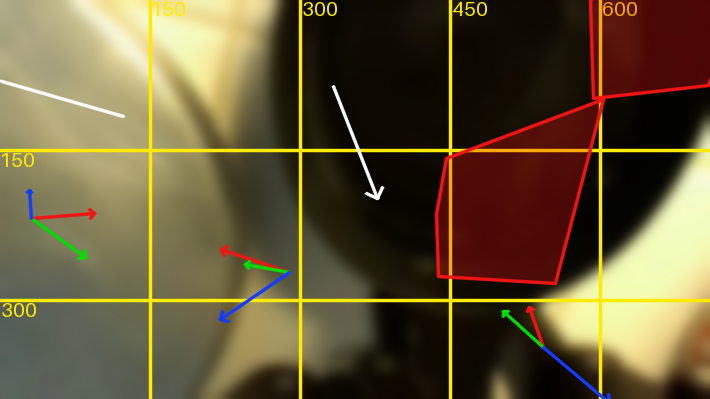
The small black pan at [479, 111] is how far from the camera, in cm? 16.3 cm
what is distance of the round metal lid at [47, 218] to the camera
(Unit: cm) 15.9 cm
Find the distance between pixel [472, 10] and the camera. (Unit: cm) 15.7 cm
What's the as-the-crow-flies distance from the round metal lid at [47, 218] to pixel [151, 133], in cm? 3.4 cm
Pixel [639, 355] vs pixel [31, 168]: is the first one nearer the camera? no
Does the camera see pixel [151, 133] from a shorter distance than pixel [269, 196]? yes
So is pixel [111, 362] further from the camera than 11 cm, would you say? yes
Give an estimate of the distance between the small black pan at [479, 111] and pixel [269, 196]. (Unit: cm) 6.2 cm
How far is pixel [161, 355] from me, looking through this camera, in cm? 17.5 cm
